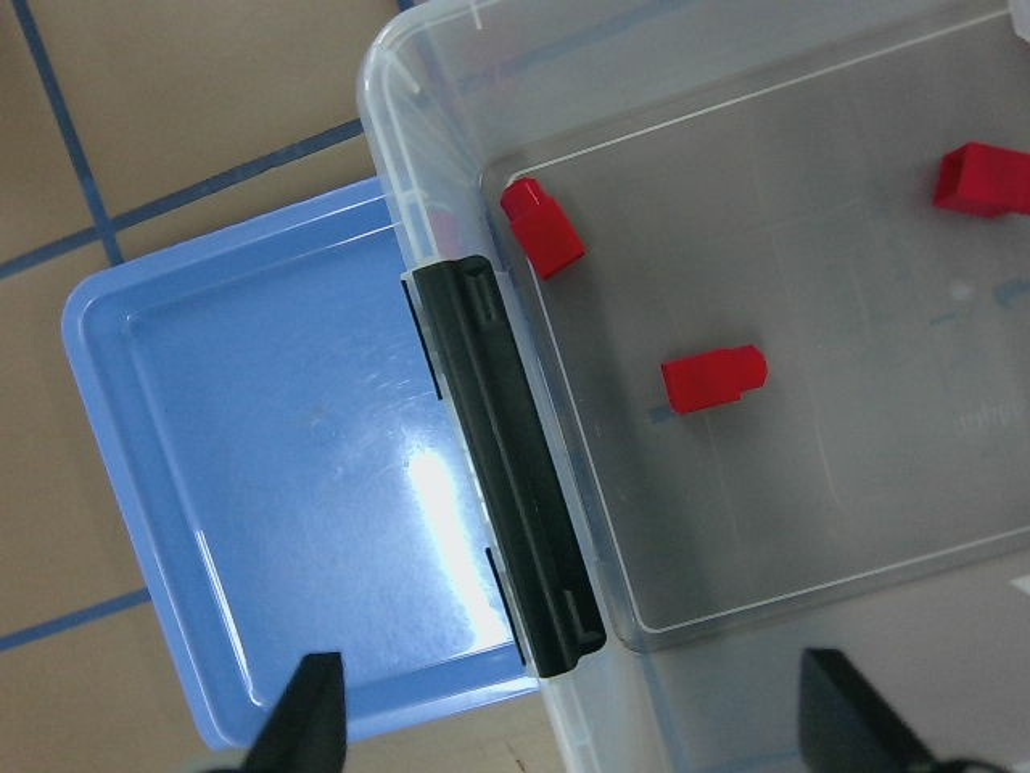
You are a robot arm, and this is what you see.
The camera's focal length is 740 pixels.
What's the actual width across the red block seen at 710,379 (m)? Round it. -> 0.03m
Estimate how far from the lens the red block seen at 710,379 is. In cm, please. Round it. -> 44cm
